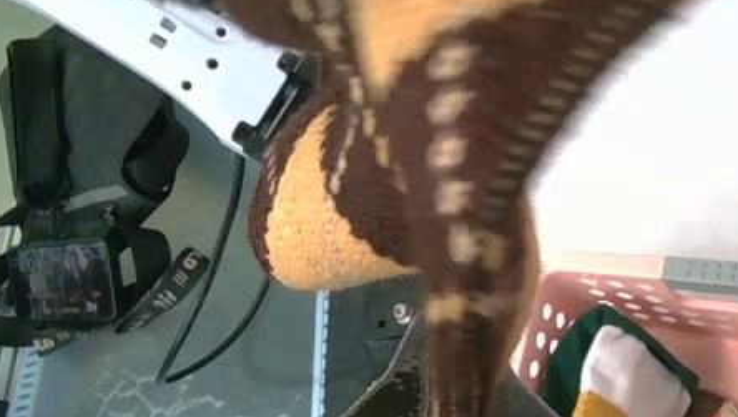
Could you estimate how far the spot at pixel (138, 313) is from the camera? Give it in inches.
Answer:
Roughly 25.0 inches.
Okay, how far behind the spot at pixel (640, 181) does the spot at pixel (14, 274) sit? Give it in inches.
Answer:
Roughly 12.5 inches.
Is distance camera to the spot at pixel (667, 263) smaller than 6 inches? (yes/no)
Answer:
No.
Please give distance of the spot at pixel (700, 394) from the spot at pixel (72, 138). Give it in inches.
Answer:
Roughly 23.7 inches.
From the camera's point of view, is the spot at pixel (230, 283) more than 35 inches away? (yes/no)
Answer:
No.
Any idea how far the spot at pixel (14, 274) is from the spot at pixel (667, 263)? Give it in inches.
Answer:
Roughly 25.4 inches.
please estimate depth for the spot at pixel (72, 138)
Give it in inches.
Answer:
Roughly 28.3 inches.
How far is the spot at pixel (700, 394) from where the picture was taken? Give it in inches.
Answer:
Roughly 13.7 inches.
